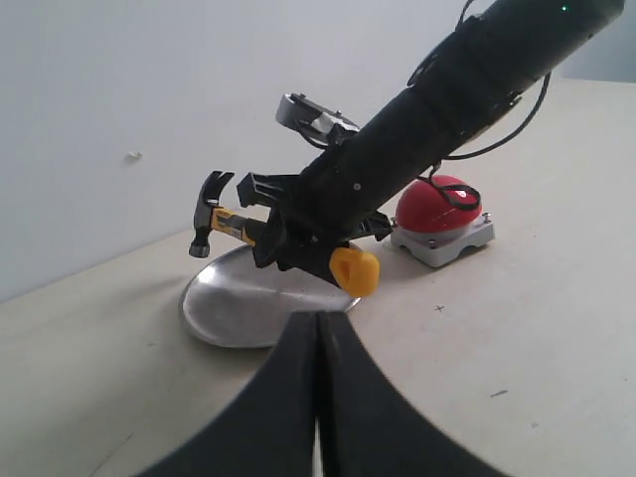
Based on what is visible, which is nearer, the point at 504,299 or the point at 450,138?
the point at 450,138

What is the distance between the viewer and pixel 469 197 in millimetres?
512

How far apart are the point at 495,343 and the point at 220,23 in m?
0.517

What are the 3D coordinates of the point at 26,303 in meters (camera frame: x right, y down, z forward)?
(-0.357, 0.107, 0.609)

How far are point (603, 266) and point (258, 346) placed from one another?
1.082 ft

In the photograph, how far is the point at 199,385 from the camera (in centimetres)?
42.1

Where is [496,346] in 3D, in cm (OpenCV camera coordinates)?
(14.6, 10.5, 39.8)

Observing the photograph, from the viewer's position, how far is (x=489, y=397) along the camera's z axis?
35.4cm

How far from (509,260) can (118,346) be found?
0.403 m

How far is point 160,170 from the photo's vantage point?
0.676 metres

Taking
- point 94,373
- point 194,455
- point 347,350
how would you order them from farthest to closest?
point 94,373
point 347,350
point 194,455

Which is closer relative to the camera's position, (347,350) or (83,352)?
(347,350)

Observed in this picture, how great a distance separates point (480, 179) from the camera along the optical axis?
0.690 meters

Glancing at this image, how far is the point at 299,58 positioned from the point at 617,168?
1.511ft

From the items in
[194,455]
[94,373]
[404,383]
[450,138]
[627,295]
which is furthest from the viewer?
[94,373]

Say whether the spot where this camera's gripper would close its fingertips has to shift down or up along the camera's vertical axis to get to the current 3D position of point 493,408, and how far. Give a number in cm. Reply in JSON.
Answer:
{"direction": "down", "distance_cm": 10.3}

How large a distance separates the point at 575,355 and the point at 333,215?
0.213m

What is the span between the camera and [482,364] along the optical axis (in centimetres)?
38.3

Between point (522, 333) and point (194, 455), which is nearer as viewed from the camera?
point (194, 455)

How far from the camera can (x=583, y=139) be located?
0.751 meters

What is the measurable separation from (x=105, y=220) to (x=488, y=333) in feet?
1.644

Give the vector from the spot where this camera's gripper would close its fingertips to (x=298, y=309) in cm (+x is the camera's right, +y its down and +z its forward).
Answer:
(-1.9, 6.0, 36.3)

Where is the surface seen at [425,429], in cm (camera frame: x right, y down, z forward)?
(1.6, 3.0, 7.0)

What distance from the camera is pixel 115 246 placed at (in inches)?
26.70

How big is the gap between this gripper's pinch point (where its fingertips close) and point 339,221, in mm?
267

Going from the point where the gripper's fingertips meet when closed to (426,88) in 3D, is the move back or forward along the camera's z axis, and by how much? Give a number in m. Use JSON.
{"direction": "forward", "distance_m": 0.211}

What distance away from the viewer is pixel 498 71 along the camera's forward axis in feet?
1.017
